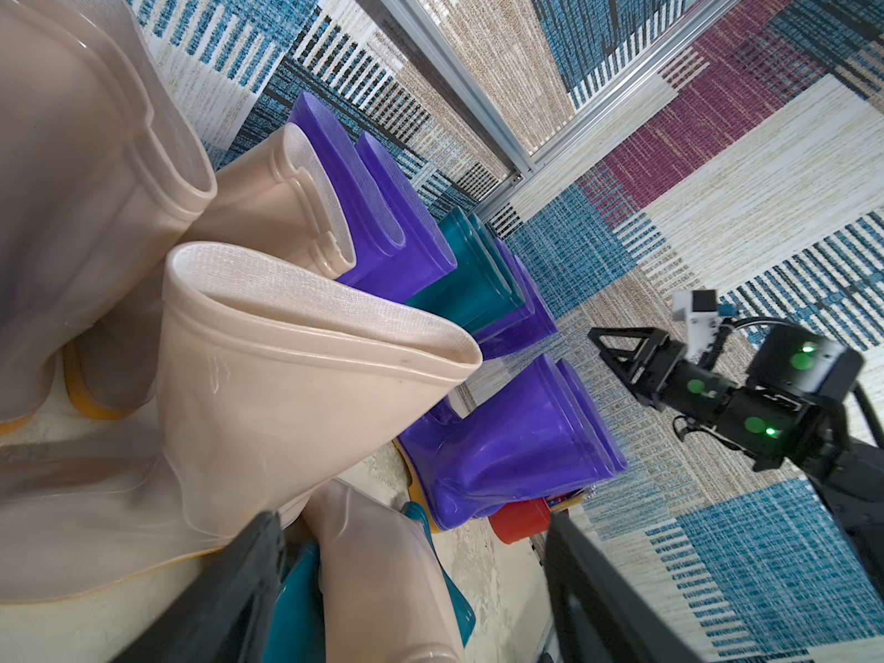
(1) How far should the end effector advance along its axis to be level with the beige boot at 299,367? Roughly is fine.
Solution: approximately 7 cm
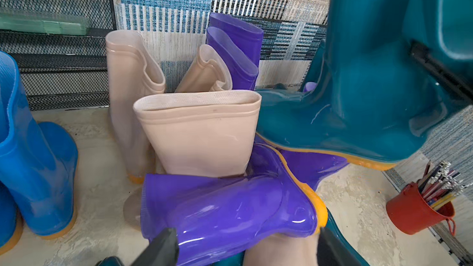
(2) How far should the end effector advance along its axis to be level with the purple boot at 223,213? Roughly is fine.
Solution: approximately 11 cm
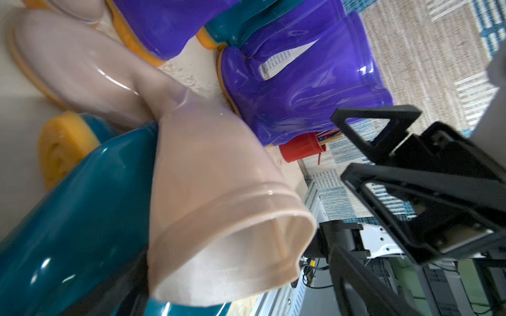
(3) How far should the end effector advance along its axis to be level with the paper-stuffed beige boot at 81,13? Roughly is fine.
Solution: approximately 17 cm
